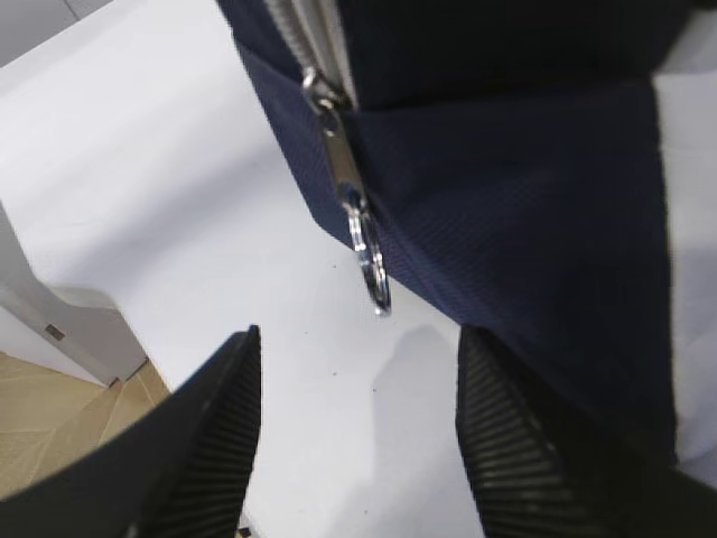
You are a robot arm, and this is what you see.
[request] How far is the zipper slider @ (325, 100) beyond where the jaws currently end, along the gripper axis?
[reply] Roughly 0.2in.
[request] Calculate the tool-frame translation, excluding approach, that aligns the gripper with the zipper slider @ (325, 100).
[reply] Left: 0.2in, then up: 2.2in.
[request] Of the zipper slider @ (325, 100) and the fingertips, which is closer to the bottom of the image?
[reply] The fingertips.
